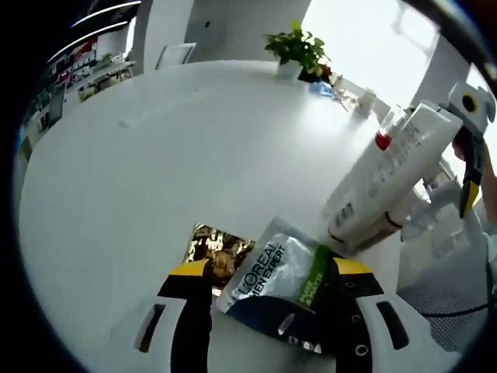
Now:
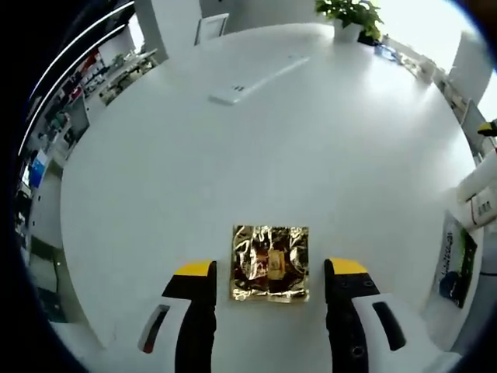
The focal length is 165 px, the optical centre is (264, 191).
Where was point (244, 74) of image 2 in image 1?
[148, 105]
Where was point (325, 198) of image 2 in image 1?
[126, 185]
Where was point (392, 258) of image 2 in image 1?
[153, 239]
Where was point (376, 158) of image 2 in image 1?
[183, 164]
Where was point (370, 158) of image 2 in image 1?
[177, 163]
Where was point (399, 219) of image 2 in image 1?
[175, 211]
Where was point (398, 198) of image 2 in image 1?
[185, 194]
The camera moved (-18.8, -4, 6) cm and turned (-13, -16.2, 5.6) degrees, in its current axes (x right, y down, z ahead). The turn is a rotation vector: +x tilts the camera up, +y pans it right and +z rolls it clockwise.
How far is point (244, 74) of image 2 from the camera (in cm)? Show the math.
In image 1: (148, 105)
Lens distortion: too large to triangulate
Depth by eye: about 25.5 cm
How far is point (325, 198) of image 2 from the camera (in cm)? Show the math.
In image 1: (126, 185)
Lens distortion: too large to triangulate
Depth by eye: about 14.2 cm
